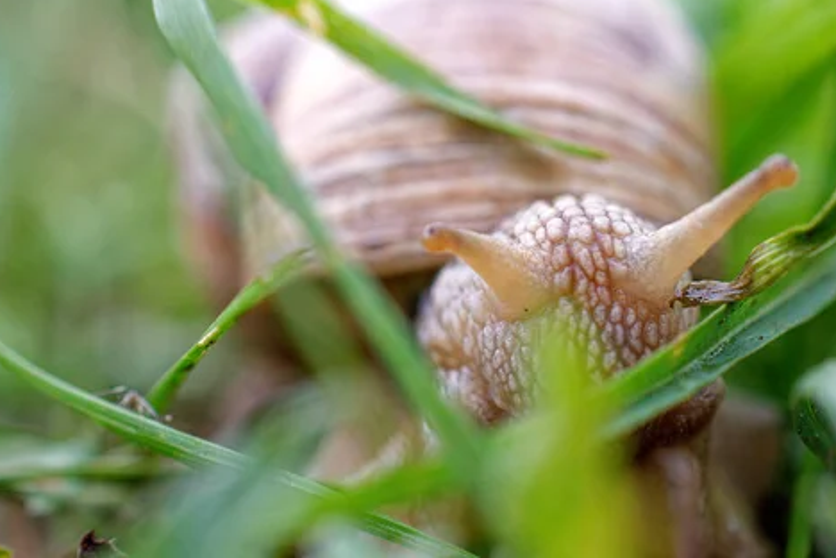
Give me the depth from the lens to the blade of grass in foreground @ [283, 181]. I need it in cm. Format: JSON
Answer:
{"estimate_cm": 9.6}
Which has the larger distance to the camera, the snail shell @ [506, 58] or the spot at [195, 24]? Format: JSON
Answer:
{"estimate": "snail shell @ [506, 58]"}
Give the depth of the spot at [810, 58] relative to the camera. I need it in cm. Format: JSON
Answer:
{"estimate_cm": 13.8}
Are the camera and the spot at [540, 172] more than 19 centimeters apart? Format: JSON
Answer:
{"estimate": false}
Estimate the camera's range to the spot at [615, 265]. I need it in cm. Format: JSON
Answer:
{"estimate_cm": 11.3}
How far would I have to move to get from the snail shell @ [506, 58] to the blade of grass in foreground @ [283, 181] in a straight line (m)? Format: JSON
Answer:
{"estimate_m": 0.045}
